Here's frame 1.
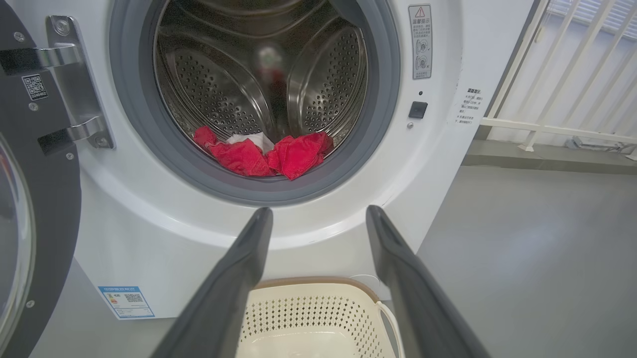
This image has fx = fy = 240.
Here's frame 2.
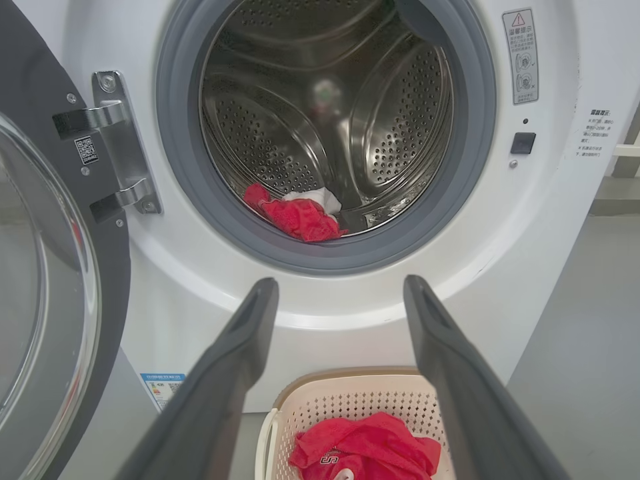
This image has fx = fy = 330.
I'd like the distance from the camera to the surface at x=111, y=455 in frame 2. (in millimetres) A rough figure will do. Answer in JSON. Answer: {"result_mm": 520}
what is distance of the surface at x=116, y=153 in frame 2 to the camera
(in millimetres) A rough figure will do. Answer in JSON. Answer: {"result_mm": 325}
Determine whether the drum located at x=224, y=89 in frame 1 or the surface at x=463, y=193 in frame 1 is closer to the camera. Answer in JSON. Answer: {"result": "drum located at x=224, y=89 in frame 1"}
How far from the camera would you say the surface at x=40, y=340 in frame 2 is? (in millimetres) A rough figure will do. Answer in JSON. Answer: {"result_mm": 244}
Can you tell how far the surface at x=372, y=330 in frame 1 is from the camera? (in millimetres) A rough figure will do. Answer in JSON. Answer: {"result_mm": 455}
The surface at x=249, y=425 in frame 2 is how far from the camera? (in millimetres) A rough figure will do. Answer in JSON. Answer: {"result_mm": 540}
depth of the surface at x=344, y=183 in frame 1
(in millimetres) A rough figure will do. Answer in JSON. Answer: {"result_mm": 390}
